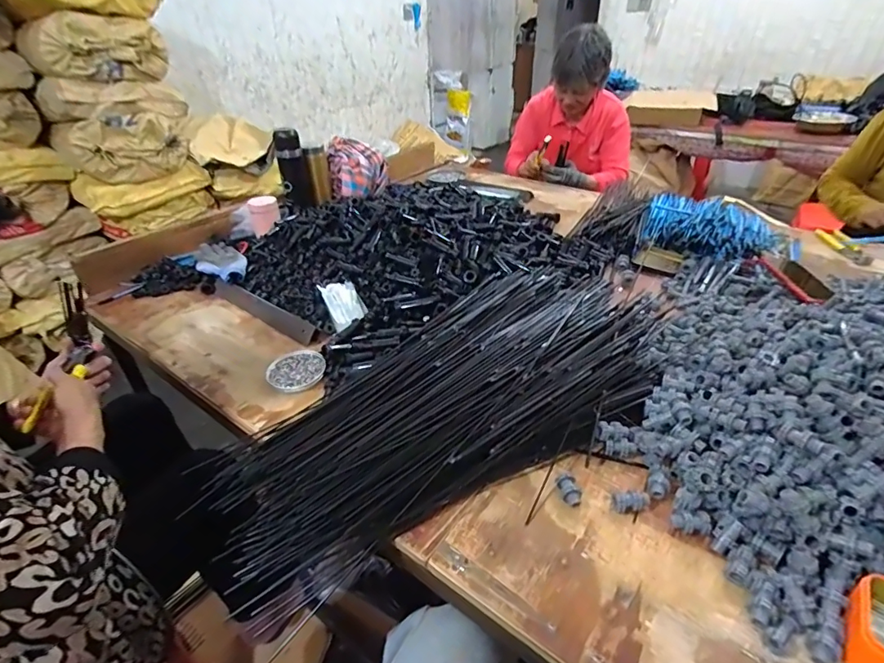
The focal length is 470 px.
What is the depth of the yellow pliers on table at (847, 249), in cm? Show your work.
Edge pixels: (816, 229), (870, 264)
Real span ≈ 14.4 cm
Span in pixels = √((870 − 816)² + (264 − 229)²) = 64 px
Depth = focal length × real span ÷ span in pixels = 470 × 14.4 ÷ 64 = 105.8 cm
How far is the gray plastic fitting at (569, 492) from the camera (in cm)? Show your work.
Edge pixels: (560, 474), (578, 506)
Real span ≈ 4.1 cm
Span in pixels = √((578 − 560)² + (506 − 474)²) = 37 px
Depth = focal length × real span ÷ span in pixels = 470 × 4.1 ÷ 37 = 52.1 cm
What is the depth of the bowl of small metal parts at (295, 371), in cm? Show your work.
Edge pixels: (267, 382), (324, 359)
Real span ≈ 9.9 cm
Span in pixels = √((324 − 267)² + (382 − 359)²) = 61 px
Depth = focal length × real span ÷ span in pixels = 470 × 9.9 ÷ 61 = 76.3 cm
